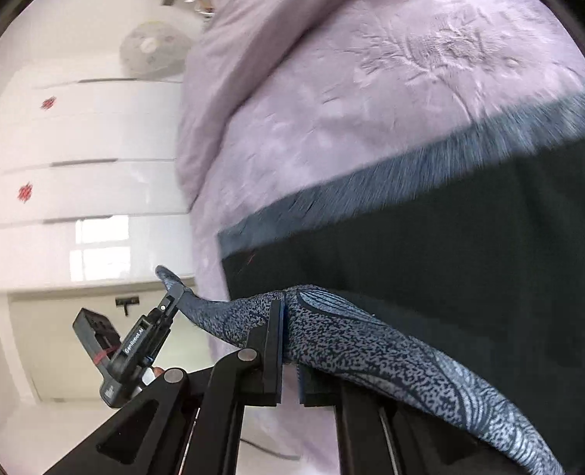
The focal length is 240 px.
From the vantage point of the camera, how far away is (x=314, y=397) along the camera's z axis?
0.221 ft

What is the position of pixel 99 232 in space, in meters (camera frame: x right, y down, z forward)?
(-1.088, -0.040, 1.035)

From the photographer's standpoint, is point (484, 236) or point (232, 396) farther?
point (484, 236)

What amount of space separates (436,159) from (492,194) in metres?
0.049

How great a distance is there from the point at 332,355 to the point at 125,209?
4.795ft

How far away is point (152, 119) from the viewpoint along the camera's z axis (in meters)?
1.202

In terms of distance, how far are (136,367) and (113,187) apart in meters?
1.302

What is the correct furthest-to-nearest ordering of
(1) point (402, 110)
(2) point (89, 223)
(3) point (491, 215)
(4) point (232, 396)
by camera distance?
(2) point (89, 223) → (1) point (402, 110) → (3) point (491, 215) → (4) point (232, 396)

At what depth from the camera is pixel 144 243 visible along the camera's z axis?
1225 millimetres

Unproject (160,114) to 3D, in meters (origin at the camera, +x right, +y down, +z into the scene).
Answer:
(-0.841, -0.802, 1.233)

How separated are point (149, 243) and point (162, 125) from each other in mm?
750

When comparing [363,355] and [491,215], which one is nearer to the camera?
[363,355]

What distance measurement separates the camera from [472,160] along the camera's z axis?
0.120 meters

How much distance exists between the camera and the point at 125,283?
1.141 meters

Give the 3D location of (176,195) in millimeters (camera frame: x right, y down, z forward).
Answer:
(-710, -260, 1341)

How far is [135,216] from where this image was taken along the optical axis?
118.5cm

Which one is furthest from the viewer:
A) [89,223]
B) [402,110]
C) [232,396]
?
[89,223]

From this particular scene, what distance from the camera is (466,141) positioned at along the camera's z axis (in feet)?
0.400

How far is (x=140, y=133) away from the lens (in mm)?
1166

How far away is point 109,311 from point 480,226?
1.720 m

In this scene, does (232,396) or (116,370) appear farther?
(116,370)

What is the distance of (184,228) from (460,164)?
1471 millimetres

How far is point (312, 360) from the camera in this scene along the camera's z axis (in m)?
0.083
